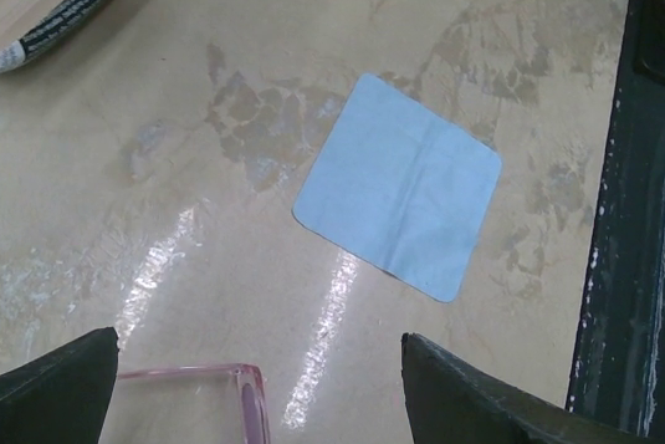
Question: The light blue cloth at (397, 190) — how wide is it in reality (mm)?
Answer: Something like 132mm.

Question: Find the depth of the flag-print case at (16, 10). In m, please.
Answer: It's roughly 0.315m from the lens.

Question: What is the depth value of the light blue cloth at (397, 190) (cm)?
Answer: The camera is 35.5cm from the light blue cloth at (397, 190).

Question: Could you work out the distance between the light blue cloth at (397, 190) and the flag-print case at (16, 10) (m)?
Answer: About 0.285m apart.

